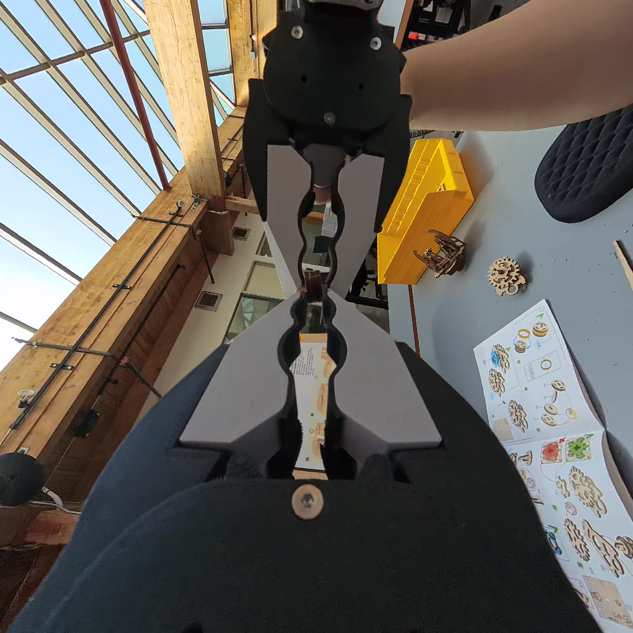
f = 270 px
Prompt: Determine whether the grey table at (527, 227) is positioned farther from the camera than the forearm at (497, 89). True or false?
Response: true

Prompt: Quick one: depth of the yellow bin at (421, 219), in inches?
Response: 21.6 inches

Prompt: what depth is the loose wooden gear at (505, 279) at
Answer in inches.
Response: 14.9 inches

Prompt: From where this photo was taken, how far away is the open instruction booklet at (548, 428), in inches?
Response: 11.7 inches

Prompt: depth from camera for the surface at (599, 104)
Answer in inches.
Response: 8.1 inches

